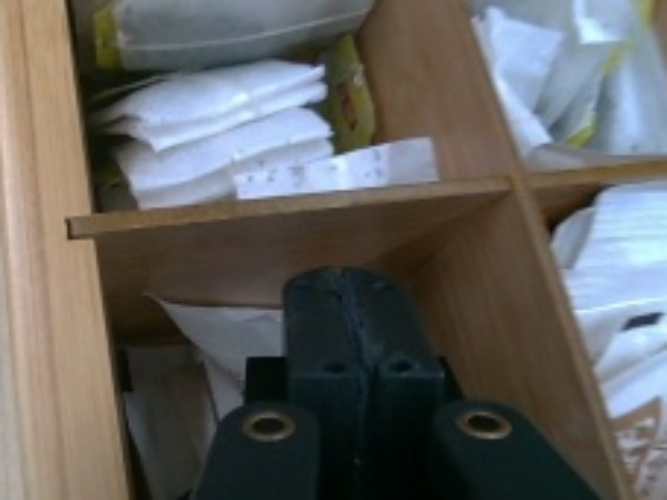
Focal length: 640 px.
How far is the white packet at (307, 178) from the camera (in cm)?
12.3
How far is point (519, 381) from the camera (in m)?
0.109
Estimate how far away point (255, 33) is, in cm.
13.3
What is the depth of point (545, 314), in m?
0.102
